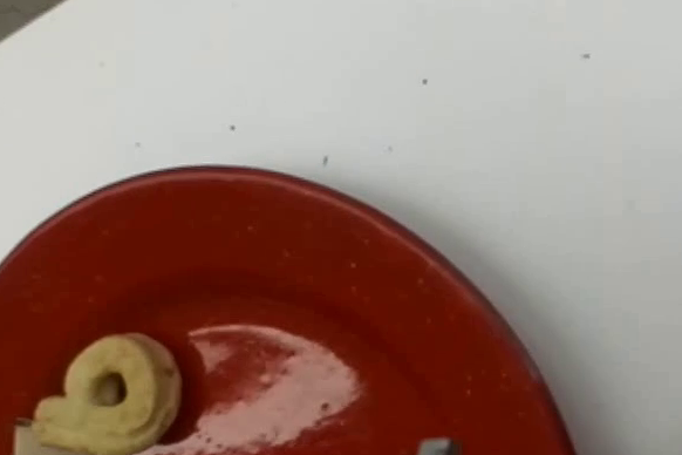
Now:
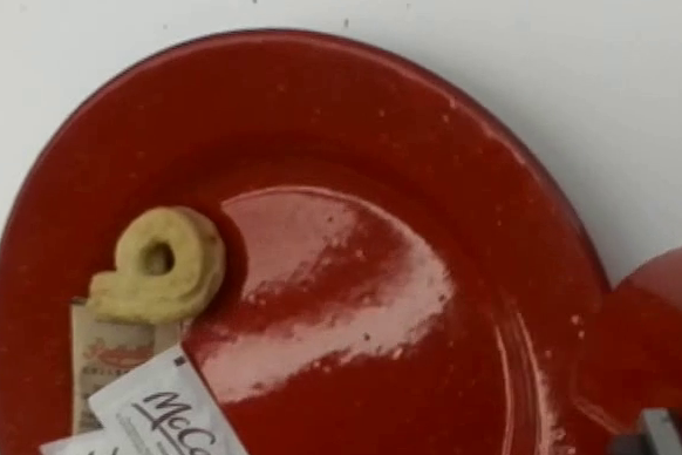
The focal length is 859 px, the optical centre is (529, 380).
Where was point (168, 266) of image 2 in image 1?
[119, 397]
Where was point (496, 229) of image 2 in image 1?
[465, 395]
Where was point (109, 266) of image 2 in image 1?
[58, 391]
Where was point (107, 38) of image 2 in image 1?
[77, 152]
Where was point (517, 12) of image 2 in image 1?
[503, 166]
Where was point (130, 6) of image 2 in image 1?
[104, 122]
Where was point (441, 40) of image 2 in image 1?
[422, 187]
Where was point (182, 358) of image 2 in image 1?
out of view
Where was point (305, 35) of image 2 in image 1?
[277, 178]
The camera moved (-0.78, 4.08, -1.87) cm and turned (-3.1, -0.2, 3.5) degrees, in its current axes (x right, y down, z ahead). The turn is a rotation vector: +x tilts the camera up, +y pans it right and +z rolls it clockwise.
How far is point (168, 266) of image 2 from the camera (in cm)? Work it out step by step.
Same point in image 1: (119, 397)
Lens distortion: small
With the camera's turn undone = (119, 397) rotated by (3.1, 0.2, -3.5) degrees = (123, 375)
Disparity in y = 375 - 266 = 109 px
Pixels from centre = 375 - 380 = -5 px
Depth = (focal length * move down - pixels from centre * move ahead) / disparity = (859 * 4.08 - (-5) * (-1.87)) / 109 = (3504.72 - 9.35) / 109 = 3495.37 / 109 = 32.1 cm
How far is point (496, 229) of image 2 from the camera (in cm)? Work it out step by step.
Same point in image 1: (465, 395)
Lens distortion: small
With the camera's turn undone = (465, 395) rotated by (3.1, 0.2, -3.5) degrees = (468, 352)
Disparity in y = 352 - 229 = 123 px
Pixels from centre = 352 - 380 = -28 px
Depth = (focal length * move down - pixels from centre * move ahead) / disparity = (859 * 4.08 - (-28) * (-1.87)) / 123 = (3504.72 - 52.36) / 123 = 3452.36 / 123 = 28.1 cm
